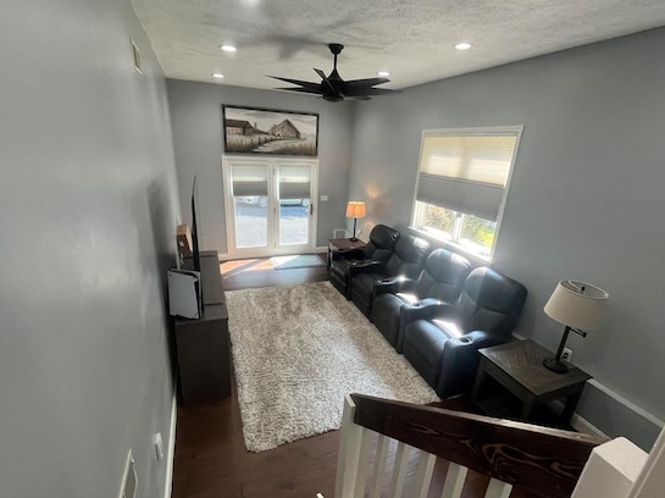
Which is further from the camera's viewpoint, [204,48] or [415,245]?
[415,245]

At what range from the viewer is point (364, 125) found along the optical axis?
5408 millimetres

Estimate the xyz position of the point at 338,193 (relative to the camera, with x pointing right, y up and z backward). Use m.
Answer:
(0.13, 1.08, -6.12)

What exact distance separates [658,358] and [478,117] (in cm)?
249

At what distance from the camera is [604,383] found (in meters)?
2.26

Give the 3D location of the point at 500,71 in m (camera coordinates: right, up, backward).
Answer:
(1.60, 1.68, -2.98)

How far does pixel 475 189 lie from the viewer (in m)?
3.34

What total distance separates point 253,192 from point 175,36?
304cm

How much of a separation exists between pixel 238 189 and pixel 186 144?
1037mm

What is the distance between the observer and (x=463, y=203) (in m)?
3.49

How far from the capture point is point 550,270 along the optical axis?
8.61 ft

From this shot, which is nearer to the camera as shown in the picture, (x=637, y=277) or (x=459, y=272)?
(x=637, y=277)

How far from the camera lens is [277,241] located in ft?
19.6

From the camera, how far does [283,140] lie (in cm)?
544

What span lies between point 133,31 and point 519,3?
2.30m

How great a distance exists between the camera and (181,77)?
449 cm

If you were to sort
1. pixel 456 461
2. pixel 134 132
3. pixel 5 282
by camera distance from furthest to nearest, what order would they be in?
pixel 134 132
pixel 456 461
pixel 5 282

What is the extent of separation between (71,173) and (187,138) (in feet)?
15.0

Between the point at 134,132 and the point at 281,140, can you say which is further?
the point at 281,140

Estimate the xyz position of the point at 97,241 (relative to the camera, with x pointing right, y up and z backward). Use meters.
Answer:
(-0.79, 0.02, -1.05)

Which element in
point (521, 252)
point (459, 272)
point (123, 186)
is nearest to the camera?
point (123, 186)

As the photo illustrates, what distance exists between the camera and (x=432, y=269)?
12.2 ft

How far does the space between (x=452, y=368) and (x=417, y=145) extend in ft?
9.23
